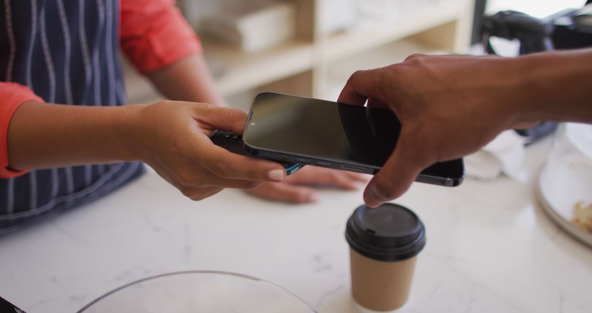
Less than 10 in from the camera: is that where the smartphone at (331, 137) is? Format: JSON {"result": false}
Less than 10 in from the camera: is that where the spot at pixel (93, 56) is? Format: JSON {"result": false}
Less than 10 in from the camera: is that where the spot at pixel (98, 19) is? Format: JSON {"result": false}
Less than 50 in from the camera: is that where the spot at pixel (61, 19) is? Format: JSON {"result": true}
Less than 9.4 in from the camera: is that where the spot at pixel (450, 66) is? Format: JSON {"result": false}
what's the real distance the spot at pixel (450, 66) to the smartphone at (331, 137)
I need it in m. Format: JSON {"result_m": 0.098}
